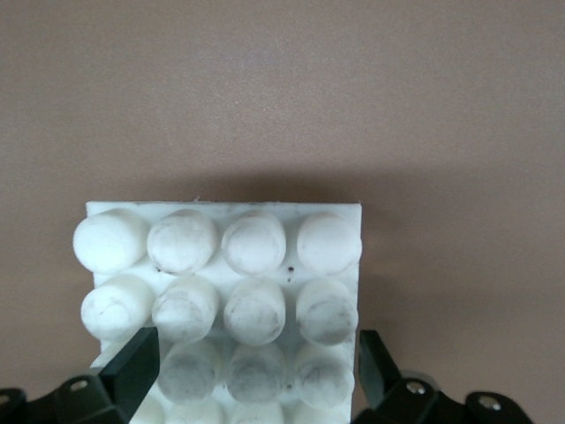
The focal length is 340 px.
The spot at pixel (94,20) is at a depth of 147 mm.
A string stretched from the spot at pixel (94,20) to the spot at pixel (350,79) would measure 114 mm.
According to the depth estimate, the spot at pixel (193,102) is 152 mm from the camera.
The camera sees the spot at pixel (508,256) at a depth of 162 mm.
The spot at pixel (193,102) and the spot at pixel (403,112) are 94 mm apart.
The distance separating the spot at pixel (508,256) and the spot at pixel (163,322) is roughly 163 mm.
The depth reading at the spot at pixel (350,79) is 149 mm.
